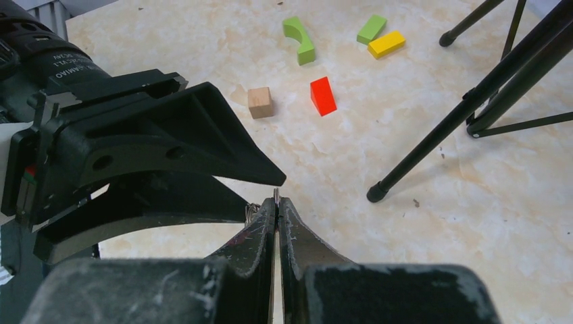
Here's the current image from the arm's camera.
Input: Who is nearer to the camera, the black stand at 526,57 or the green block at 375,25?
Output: The black stand
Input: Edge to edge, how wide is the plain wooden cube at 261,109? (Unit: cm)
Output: 3.2 cm
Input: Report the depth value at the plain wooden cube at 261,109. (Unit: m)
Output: 0.399 m
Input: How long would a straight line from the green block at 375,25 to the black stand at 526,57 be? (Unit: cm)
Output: 29.1 cm
